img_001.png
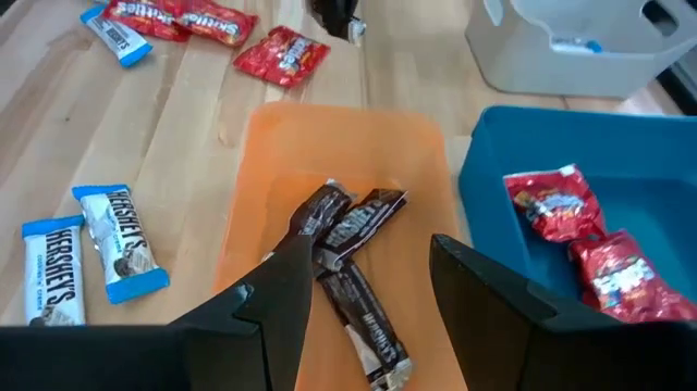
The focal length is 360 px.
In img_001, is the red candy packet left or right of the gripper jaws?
right

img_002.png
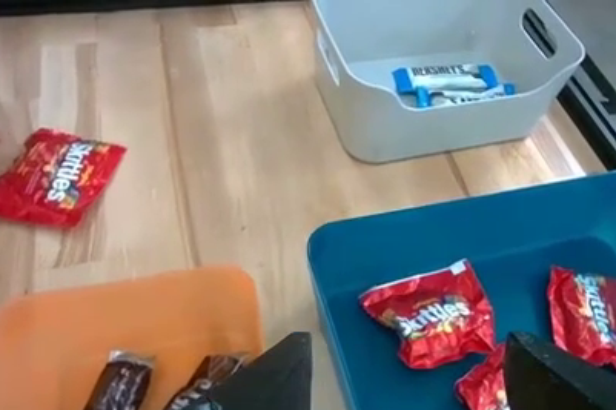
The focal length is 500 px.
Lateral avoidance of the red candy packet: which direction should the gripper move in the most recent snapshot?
right

